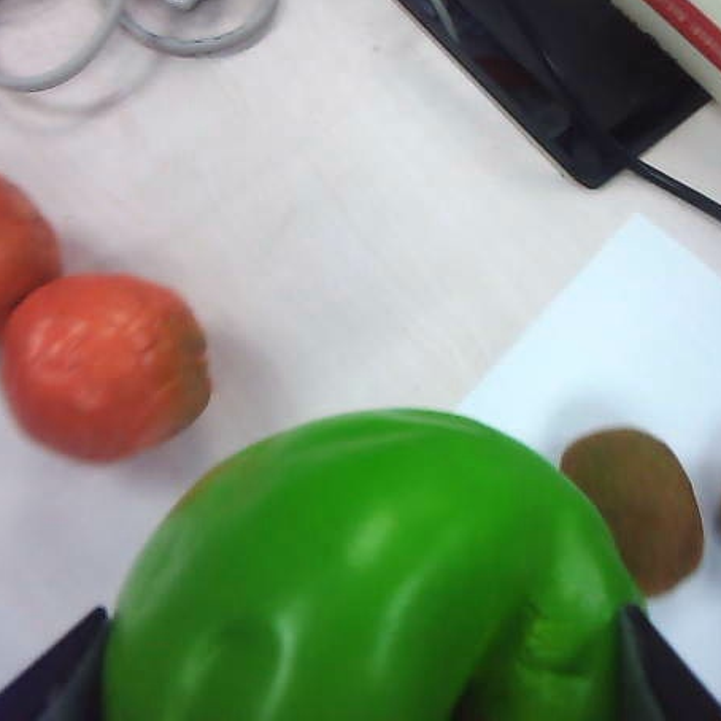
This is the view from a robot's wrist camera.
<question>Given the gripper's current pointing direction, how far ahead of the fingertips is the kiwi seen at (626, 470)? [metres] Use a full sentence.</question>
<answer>Counting only the direction the gripper points, the kiwi seen at (626, 470) is ahead of the jaw tips by 0.157 metres.</answer>
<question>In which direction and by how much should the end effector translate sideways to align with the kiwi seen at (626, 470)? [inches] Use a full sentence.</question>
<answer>To line the gripper up with the kiwi seen at (626, 470), it needs to move 3.2 inches right.</answer>
